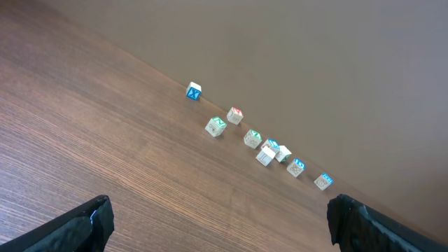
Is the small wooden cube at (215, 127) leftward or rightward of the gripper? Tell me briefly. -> To center on the small wooden cube at (215, 127), the arm must translate left.
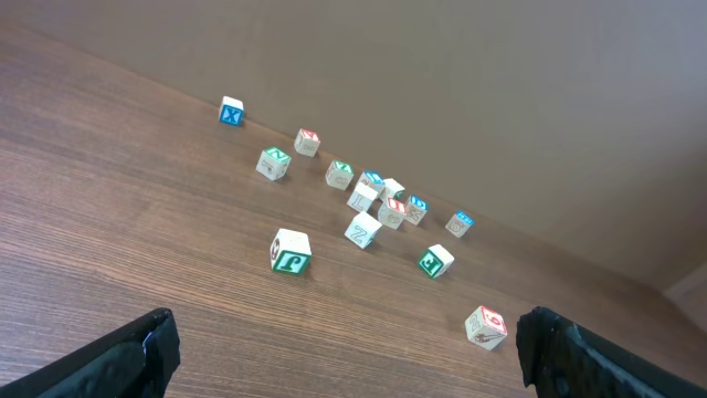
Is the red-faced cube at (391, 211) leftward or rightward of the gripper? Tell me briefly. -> To center on the red-faced cube at (391, 211), the arm must translate right.
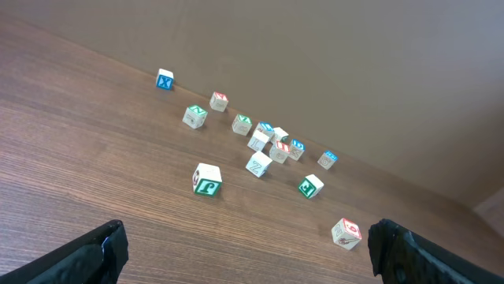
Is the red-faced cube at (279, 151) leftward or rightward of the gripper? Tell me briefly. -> To center on the red-faced cube at (279, 151), the arm must translate right.
